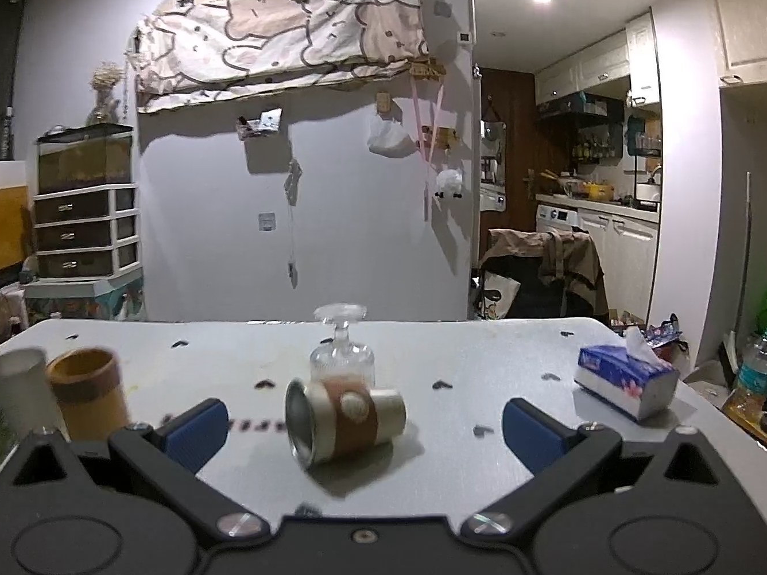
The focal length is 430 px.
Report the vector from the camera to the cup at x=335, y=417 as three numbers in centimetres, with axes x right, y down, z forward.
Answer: (-3.0, 10.7, 37.1)
